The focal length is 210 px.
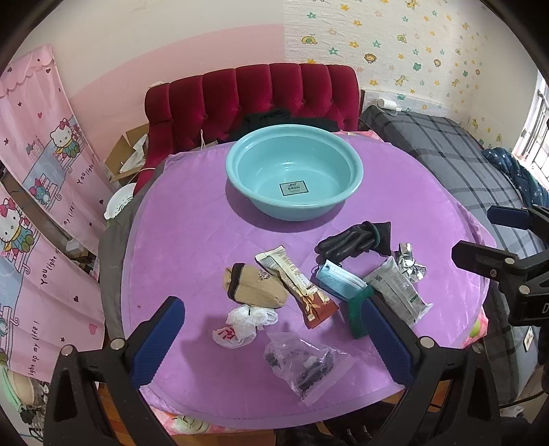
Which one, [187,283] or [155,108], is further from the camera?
[155,108]

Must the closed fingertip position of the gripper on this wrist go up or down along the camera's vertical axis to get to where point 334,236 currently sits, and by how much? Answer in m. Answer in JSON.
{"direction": "up", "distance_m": 0.037}

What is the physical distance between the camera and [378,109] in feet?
3.625

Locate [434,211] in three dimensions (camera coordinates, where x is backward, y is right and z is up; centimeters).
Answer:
(-41.0, 41.1, 6.5)

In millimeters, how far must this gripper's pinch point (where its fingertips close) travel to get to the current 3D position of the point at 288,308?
216

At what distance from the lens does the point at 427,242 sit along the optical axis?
0.370 metres

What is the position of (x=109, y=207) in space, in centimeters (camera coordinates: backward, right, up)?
(-86.2, -84.3, 15.9)

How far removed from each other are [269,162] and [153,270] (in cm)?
35.6

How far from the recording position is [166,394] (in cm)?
24.3

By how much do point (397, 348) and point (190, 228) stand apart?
0.415 metres

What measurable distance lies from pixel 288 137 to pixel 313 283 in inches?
13.60

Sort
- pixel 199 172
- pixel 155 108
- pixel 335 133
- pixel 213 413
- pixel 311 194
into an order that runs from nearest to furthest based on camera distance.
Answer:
pixel 213 413, pixel 311 194, pixel 199 172, pixel 335 133, pixel 155 108

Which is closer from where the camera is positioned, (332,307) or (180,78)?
(332,307)

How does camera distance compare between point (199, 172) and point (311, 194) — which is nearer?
point (311, 194)

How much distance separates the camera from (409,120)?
1.055 metres

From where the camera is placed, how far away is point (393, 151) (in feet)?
1.760

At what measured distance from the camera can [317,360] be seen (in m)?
0.278

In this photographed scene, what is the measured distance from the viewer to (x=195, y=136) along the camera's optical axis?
100.2 cm

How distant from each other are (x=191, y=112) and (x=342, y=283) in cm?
109.4

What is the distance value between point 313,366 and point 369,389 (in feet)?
0.347

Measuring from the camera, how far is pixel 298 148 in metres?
0.484

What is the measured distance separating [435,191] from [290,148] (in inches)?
16.49

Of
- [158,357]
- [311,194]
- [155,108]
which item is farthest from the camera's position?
[155,108]

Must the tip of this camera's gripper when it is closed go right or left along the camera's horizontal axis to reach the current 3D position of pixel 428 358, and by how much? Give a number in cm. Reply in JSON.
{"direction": "right", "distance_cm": 6.0}

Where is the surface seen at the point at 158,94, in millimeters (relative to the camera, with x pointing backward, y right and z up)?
(-823, -604, 769)

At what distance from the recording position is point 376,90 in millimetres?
1073

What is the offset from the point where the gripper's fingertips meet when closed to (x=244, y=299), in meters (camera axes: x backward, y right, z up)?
(-0.173, -0.039, -0.058)
